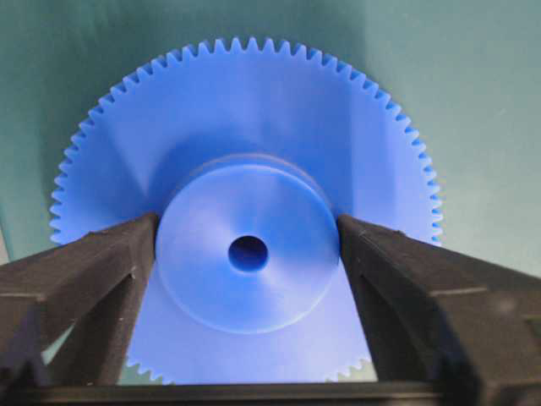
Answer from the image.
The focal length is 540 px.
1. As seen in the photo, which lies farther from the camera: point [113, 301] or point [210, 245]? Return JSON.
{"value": "point [210, 245]"}
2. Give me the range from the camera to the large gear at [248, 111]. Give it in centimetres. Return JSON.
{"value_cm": 15.9}
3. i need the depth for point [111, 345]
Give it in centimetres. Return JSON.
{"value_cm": 13.1}
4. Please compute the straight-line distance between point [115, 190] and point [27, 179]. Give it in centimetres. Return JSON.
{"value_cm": 3.8}
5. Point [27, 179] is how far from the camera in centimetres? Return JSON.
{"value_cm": 18.2}
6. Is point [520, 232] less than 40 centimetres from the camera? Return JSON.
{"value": true}
